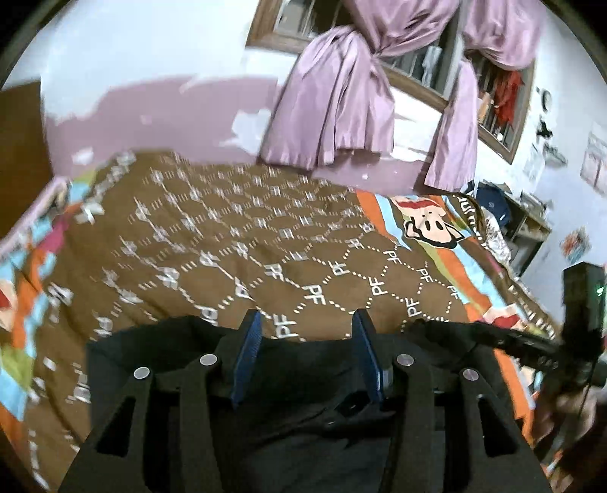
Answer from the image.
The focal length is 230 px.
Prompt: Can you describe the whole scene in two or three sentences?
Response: A black cloth lies in front of the gripper on a bed covered with a brown patterned spread that has colorful striped borders and a cartoon face. Behind it is a white and mauve wall with a barred, wood-framed window and shiny pinkish-purple curtains. On the right, part of another dark mechanical device is visible, with a cluttered shelf or table farther back.

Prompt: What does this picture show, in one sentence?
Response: It shows a gripper's view of a black cloth on a brown patterned bedspread in a room with a curtained window.

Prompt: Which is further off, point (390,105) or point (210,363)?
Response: point (390,105)

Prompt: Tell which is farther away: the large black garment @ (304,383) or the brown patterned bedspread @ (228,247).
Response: the brown patterned bedspread

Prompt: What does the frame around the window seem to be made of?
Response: It seems to be made of wood.

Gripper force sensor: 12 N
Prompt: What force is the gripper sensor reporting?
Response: The gripper sensor is reporting 12 N.

